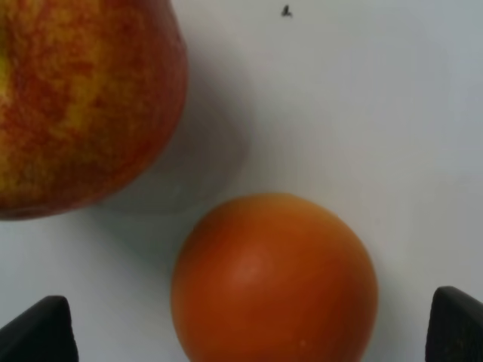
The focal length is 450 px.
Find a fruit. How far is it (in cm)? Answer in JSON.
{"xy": [275, 283], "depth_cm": 12.4}
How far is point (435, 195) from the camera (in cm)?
16.6
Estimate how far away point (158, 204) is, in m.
0.17
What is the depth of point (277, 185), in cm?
16.8
